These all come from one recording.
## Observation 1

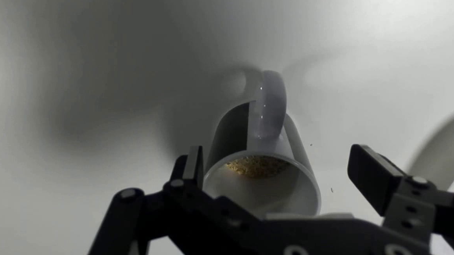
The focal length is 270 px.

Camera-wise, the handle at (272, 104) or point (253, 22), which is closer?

the handle at (272, 104)

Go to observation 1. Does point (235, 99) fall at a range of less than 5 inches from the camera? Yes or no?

no

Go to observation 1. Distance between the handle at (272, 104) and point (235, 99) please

3.5 inches

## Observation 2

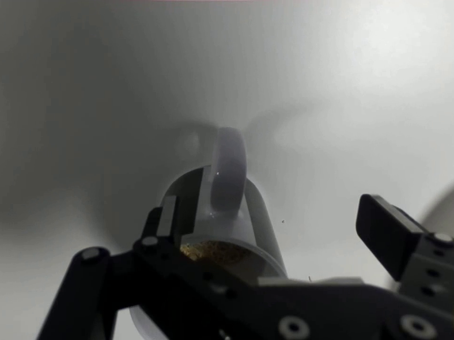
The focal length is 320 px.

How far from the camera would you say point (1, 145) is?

9.6 inches

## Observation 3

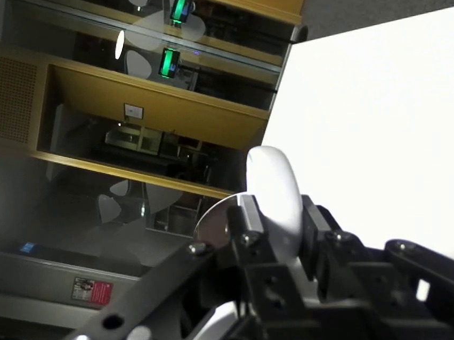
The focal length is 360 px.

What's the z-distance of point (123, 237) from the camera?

188.8 inches

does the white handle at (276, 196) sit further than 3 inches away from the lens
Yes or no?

yes

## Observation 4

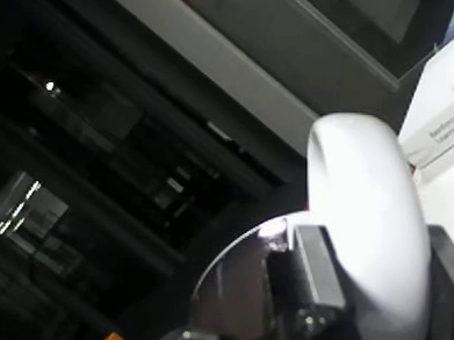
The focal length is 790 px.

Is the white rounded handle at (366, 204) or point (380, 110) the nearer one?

the white rounded handle at (366, 204)

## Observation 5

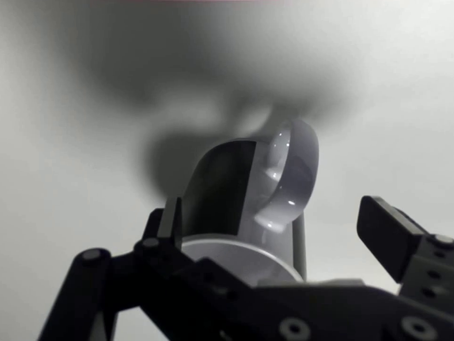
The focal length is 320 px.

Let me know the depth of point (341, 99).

8.3 inches

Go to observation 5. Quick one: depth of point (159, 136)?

9.9 inches

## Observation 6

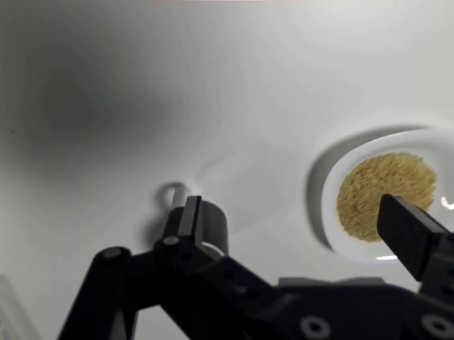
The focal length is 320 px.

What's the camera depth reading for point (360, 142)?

17.3 inches

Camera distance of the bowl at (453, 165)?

17.4 inches

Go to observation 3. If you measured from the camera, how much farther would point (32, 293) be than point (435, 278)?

156.9 inches

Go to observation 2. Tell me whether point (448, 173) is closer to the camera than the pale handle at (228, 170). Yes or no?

no

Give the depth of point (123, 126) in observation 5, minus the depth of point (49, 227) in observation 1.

-5.1 inches

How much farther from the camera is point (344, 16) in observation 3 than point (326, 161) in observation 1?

98.8 inches

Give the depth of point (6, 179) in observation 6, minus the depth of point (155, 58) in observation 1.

8.0 inches

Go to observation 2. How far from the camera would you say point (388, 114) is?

9.5 inches

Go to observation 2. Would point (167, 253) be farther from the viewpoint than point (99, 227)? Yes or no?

no

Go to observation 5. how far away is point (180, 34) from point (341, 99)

4.4 inches

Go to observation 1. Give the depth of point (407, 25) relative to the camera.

9.0 inches

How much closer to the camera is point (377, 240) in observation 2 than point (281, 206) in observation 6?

13.2 inches

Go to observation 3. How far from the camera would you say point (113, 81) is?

146.9 inches

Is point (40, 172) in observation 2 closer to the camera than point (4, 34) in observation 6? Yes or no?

yes

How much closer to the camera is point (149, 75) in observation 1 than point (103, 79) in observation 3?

136.9 inches

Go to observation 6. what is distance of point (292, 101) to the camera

16.3 inches

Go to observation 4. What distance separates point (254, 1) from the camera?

176.0 inches

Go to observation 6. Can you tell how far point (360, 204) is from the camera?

17.9 inches

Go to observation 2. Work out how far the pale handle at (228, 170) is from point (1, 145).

7.7 inches

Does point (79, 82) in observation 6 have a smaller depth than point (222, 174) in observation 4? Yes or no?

yes

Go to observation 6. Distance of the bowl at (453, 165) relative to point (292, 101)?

9.5 inches

